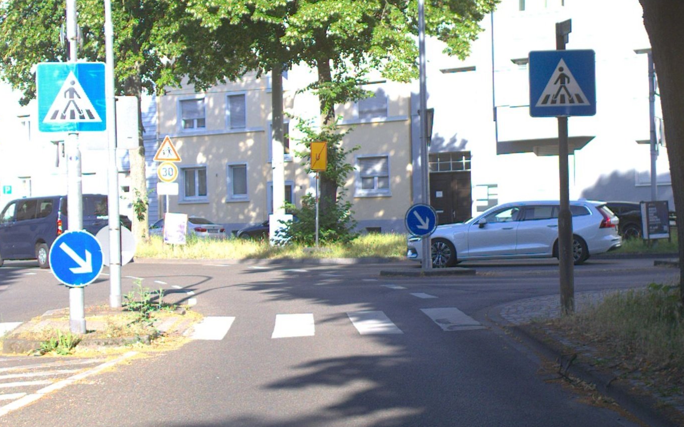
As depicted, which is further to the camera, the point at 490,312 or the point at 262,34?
the point at 262,34

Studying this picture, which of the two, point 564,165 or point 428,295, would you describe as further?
point 564,165

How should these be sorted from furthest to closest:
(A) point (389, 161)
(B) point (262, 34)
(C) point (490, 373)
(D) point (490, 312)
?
(A) point (389, 161)
(B) point (262, 34)
(D) point (490, 312)
(C) point (490, 373)

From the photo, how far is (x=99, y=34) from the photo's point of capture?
170ft

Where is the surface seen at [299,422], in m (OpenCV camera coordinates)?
(-0.30, 1.45, 11.97)

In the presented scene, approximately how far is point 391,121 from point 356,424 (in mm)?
55124

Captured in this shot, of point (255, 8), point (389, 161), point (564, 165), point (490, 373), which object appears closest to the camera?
point (490, 373)

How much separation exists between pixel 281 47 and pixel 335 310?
24.0m

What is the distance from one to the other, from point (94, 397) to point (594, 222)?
2506 cm

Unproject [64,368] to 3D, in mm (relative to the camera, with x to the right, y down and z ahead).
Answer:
(-2524, 1409, 15516)

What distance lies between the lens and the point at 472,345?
17.8 meters

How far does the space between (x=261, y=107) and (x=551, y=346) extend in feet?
182

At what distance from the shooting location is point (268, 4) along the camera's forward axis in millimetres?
43239

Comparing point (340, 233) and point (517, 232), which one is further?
point (340, 233)

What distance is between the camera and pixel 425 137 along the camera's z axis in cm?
6558

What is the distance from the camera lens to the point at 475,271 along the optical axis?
32717 millimetres

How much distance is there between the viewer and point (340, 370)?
1524 centimetres

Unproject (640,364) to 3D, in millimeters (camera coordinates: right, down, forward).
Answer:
(2467, 1241, 14161)

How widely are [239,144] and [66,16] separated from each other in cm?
2196

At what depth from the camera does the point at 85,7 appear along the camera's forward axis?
51.0m

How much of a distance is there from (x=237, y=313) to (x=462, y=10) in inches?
907

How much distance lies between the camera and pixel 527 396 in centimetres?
1330

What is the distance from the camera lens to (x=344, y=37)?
155 ft
